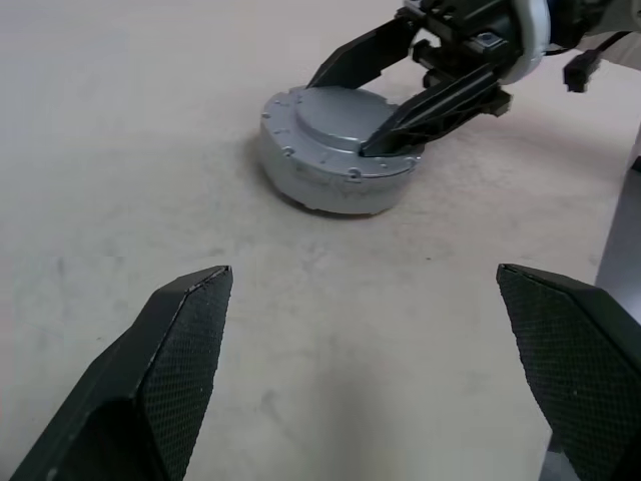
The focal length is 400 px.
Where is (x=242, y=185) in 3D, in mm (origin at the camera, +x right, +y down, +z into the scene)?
(-45, -33, 225)

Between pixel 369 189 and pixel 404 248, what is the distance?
3.7cm

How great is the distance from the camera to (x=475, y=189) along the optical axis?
0.261 m

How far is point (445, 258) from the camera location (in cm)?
21.2

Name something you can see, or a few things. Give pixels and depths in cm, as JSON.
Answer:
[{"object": "raised disc", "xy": [335, 114], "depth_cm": 21.3}]

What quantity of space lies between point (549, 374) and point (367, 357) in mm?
92

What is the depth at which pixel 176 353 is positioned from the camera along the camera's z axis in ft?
0.223

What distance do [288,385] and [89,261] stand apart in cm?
10.4

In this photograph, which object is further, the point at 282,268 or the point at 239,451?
the point at 282,268

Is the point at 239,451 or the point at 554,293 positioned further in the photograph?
the point at 239,451

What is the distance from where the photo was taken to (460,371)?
164mm

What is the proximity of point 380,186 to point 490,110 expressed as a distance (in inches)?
2.80

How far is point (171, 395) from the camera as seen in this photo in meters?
0.066

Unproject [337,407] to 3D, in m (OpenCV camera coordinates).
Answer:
(0.006, 0.061, 0.147)

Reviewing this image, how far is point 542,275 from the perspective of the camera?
0.286ft

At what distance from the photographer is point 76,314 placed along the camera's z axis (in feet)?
0.513

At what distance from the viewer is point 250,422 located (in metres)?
0.139
